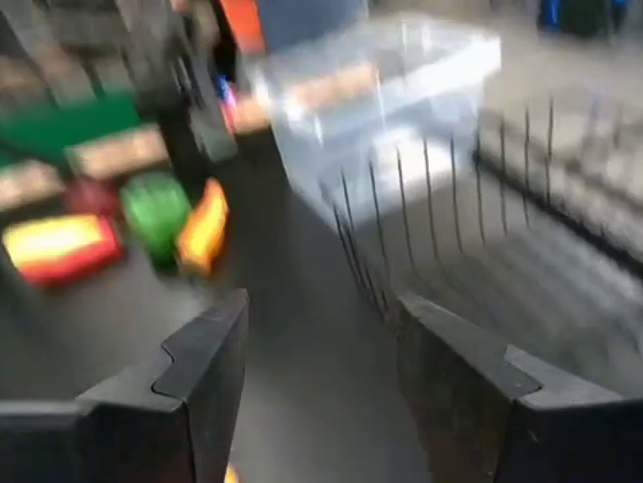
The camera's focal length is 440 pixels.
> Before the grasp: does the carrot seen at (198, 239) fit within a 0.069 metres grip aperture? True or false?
true
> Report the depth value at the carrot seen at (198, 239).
50.5 centimetres
